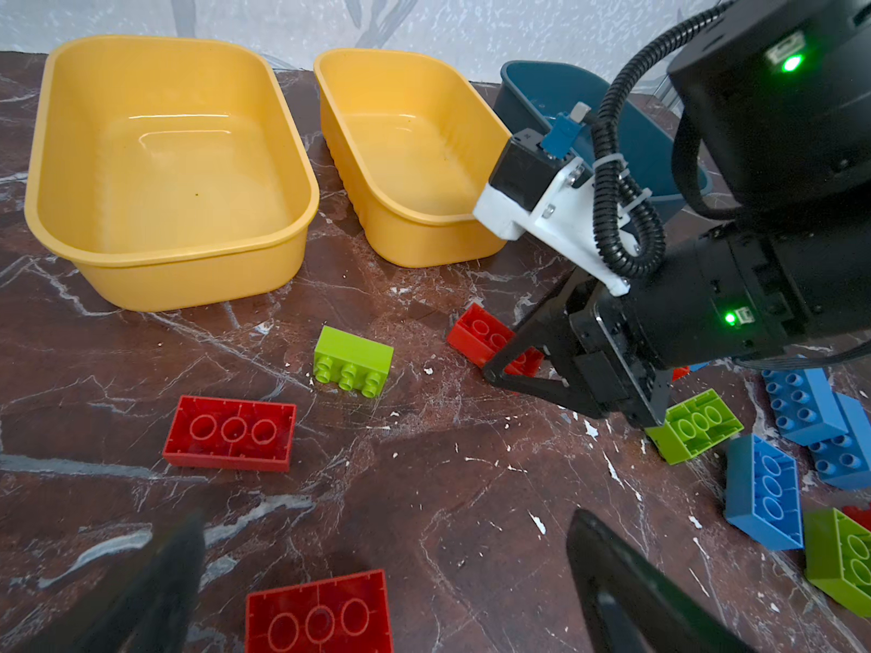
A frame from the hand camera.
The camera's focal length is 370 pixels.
With the green brick seen at (351, 361) as reference, answer right or left: where is the blue brick seen at (762, 506) in the image?

right

Which way does the blue brick seen at (762, 506) have to go in the picture to reach the green brick seen at (351, 361)? Up or down?

up

Look at the red lego seen at (228, 433): is the blue brick seen at (762, 506) to its left or its right in the photo?

right

Would the gripper fingertips overshoot the green brick seen at (351, 361) given a forward move of 70 mm? (yes/no)

no

